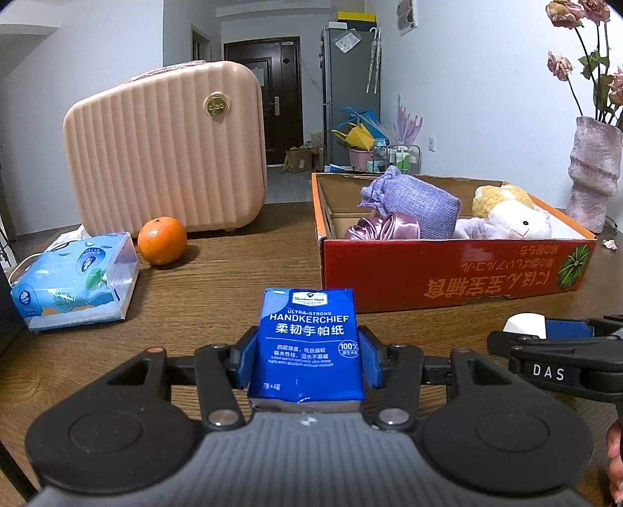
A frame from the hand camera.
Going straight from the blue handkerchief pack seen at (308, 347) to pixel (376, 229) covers 148 millimetres.
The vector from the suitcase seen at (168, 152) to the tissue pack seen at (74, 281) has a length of 198 millimetres.
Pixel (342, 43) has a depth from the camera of 2225 millimetres.
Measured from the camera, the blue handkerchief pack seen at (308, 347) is 132 millimetres away.
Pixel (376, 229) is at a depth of 249 millimetres.
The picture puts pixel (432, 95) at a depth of 1499 millimetres.
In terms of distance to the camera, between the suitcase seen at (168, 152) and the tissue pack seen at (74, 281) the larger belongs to the suitcase.
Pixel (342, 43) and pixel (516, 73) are 2083 millimetres apart.
